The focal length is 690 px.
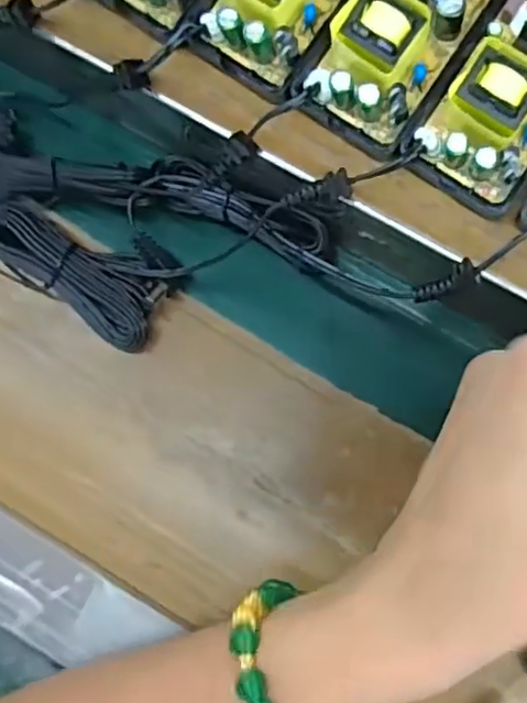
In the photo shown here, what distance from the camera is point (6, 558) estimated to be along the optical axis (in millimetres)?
270

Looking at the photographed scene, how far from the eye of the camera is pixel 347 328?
0.288 m

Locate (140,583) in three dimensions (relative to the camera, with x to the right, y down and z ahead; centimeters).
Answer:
(-4.4, 8.5, 26.7)

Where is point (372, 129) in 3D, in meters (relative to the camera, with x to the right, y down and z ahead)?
(0.038, -0.077, 0.233)

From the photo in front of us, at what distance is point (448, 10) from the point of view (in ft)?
0.692

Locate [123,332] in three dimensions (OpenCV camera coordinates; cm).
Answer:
(-5.4, -0.8, 28.3)

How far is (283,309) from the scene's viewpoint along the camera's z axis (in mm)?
291

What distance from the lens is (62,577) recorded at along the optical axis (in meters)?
0.267

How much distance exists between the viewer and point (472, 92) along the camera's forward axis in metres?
0.210

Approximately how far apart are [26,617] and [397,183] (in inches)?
8.06

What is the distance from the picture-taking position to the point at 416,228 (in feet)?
0.770

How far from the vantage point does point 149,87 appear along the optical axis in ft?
0.810

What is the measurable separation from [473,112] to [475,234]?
41 mm

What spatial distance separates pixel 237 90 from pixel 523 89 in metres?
0.100

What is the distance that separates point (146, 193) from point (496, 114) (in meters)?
0.137

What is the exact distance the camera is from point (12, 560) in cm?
26.9

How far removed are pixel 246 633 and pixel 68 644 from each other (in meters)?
0.098

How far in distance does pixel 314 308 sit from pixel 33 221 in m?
0.115
